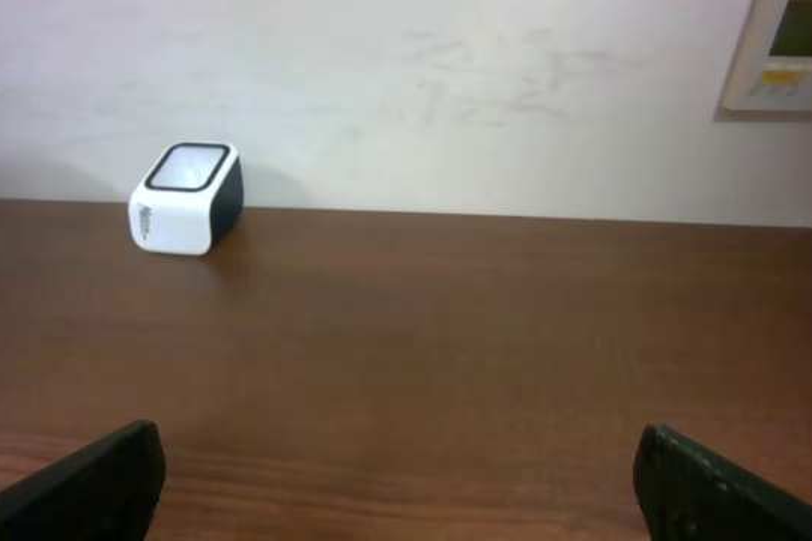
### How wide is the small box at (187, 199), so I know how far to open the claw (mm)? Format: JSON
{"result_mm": 119}

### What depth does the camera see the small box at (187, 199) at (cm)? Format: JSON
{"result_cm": 49.7}

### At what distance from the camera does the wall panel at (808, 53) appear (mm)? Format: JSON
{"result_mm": 503}

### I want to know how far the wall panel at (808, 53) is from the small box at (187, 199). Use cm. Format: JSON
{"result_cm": 66.1}

